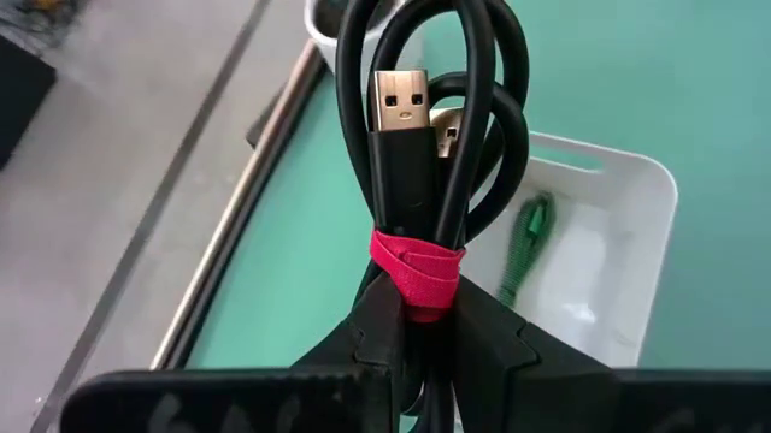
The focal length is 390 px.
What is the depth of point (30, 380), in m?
1.594
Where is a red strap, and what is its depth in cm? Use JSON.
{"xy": [416, 279], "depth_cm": 8.2}
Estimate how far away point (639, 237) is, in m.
0.285
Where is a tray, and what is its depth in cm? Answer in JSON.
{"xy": [627, 194], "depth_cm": 28.2}
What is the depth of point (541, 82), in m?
0.372
